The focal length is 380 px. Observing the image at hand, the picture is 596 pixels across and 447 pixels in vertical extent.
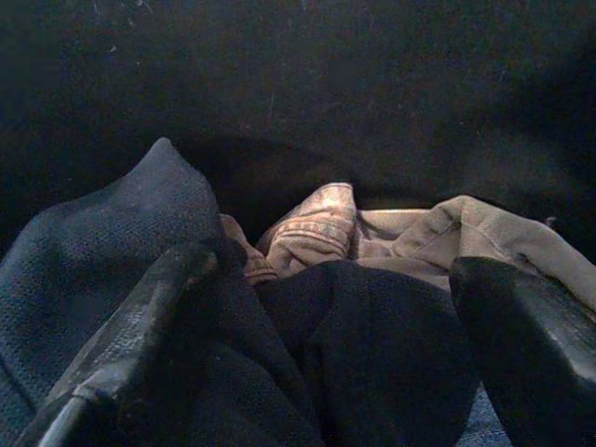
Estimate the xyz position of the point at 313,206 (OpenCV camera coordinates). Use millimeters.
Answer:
(6, -7, 172)

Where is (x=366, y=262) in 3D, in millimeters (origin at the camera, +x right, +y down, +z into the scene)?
(28, 17, 160)

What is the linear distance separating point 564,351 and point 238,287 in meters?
0.076

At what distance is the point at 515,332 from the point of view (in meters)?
0.072

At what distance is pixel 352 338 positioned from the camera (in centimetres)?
11.2

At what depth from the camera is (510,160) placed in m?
0.152

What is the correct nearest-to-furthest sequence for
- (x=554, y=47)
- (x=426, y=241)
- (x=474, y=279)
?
(x=474, y=279) < (x=554, y=47) < (x=426, y=241)

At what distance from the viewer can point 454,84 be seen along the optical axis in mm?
134

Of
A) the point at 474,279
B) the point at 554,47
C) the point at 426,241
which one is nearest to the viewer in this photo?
the point at 474,279

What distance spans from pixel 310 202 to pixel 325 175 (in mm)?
14

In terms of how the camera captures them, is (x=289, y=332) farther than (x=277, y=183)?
No

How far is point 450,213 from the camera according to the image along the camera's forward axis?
164 millimetres

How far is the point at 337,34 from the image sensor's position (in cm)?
12.8

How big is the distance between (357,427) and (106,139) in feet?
0.448

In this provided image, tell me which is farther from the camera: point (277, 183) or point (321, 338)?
point (277, 183)

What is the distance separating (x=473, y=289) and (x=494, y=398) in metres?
0.024

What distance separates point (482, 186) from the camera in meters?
0.164

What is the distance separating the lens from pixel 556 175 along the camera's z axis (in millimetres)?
154

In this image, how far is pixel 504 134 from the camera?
0.145 meters

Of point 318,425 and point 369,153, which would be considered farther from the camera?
point 369,153

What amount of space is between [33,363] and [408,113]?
13.8 centimetres

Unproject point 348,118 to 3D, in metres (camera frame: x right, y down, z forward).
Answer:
(0.019, -0.041, 0.150)

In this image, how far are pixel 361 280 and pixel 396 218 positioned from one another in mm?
65
